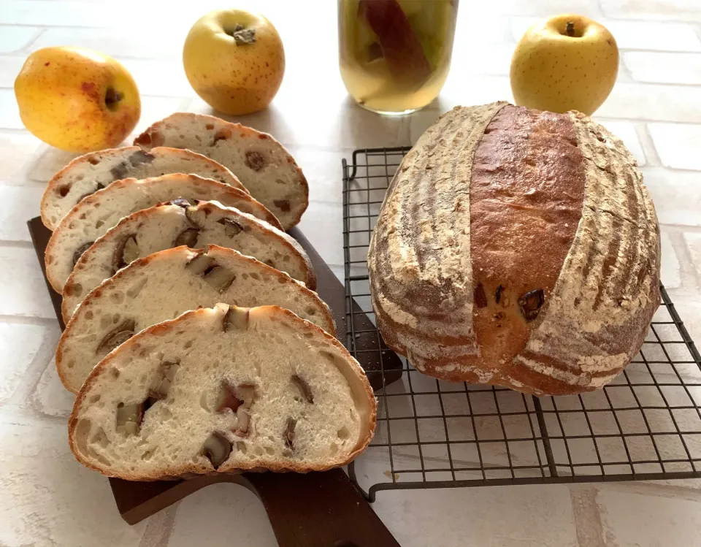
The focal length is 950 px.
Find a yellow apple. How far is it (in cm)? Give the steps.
Location: (77, 98)
Opposite edges: (16, 79), (137, 119)
Size in pixels = sqrt((137 - 16)^2 + (119 - 79)^2) = 127 px
Real size ≈ 8.1 cm
Distance = focal length * real size / size in pixels = 950 * 8.1 / 127 = 60.6 cm
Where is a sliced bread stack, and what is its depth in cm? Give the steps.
Location: (188, 315)
Opposite edges: (138, 140), (258, 467)
Size in pixels = sqrt((258 - 138)^2 + (467 - 140)^2) = 348 px
Real size ≈ 16.4 cm
Distance = focal length * real size / size in pixels = 950 * 16.4 / 348 = 44.8 cm
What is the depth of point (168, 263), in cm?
45.0
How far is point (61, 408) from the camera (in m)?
0.48
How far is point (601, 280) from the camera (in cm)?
43.9
